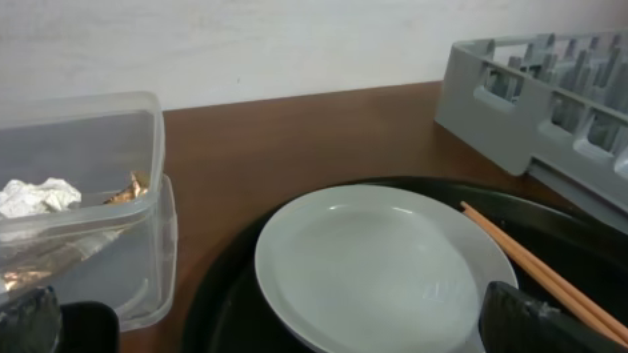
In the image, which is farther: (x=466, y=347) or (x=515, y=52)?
(x=515, y=52)

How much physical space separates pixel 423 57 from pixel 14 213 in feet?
1.956

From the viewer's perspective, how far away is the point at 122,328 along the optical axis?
0.280 m

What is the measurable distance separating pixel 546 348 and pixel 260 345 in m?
0.233

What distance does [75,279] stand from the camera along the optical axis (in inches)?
9.62

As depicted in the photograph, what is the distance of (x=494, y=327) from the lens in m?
0.096

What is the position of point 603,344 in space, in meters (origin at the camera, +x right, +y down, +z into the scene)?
(0.044, 0.026, 0.072)

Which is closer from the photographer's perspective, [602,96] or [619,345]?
[619,345]

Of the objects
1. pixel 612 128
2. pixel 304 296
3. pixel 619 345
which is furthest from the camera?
pixel 612 128

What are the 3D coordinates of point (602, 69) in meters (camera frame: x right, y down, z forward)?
(0.382, -0.143, 0.604)

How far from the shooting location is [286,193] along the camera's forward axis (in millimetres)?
437

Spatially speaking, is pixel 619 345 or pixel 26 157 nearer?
pixel 619 345

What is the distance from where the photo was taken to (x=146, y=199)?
240 mm

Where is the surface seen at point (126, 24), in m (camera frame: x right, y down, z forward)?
(-0.238, -0.192, 0.518)

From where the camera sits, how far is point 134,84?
0.560 meters

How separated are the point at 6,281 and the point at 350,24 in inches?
21.01

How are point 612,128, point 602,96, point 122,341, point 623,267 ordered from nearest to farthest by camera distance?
point 122,341, point 623,267, point 612,128, point 602,96

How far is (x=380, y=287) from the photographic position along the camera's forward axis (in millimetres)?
332

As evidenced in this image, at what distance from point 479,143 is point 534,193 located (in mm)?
92

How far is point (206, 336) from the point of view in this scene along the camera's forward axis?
0.928 ft

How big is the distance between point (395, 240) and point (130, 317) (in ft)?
0.707

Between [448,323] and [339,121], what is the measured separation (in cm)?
32.9

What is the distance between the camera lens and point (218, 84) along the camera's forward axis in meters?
0.601
